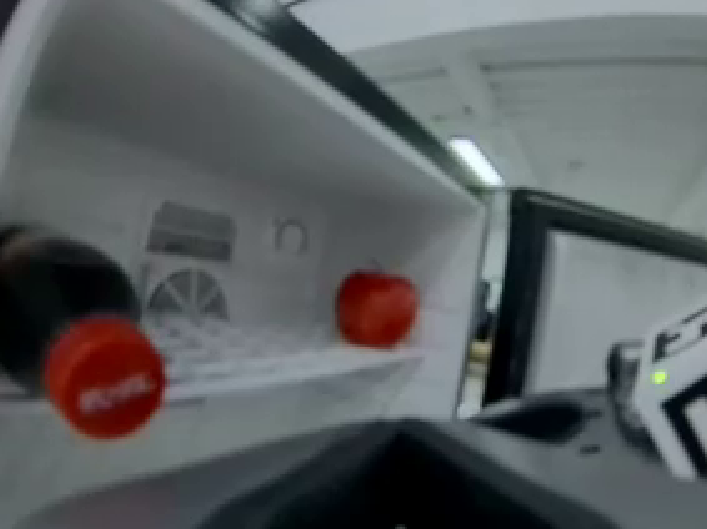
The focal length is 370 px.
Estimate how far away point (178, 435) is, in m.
0.323
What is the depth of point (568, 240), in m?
0.372
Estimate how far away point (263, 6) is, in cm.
14.0
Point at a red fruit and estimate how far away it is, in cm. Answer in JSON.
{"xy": [375, 308], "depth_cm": 32.6}
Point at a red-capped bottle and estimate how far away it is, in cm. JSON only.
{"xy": [58, 308], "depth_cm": 9.6}
